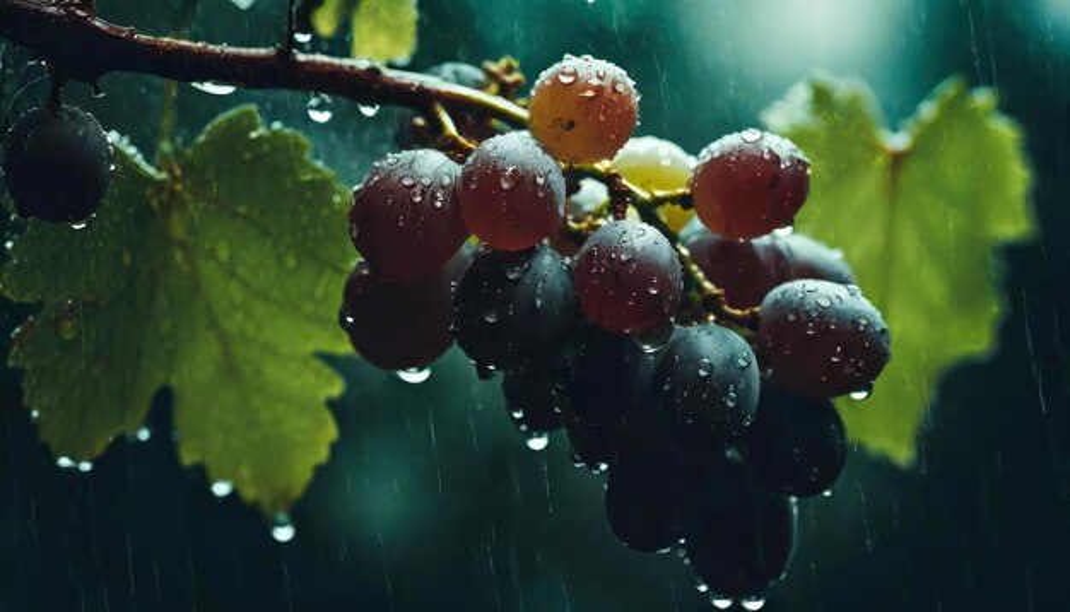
The point at (176, 335) or the yellow grape at (583, 110), farther from camera? Answer in a sentence. Between the point at (176, 335) and the yellow grape at (583, 110), the object deeper in the scene is the point at (176, 335).
Work out how far the red grape at (821, 339) is from the camera's viewpoint. Answer in a sentence. The depth of the red grape at (821, 339) is 10.5 inches.
Determine whether the point at (554, 144) is positioned at a distance of less than 20 inches from the camera. Answer yes or no. Yes.
Find the real distance, not the image one, between the green grape leaf at (913, 228) and the yellow grape at (583, 110). Answer in a sentence. The actual distance between the green grape leaf at (913, 228) and the yellow grape at (583, 110) is close to 5.9 inches.
camera distance: the point at (520, 153) less than the green grape leaf at (913, 228)? Answer yes or no. Yes.
distance from the red grape at (821, 339) to the point at (645, 245)? Answer in a sentence. Taking depth into account, the red grape at (821, 339) and the point at (645, 245) are 1.3 inches apart.
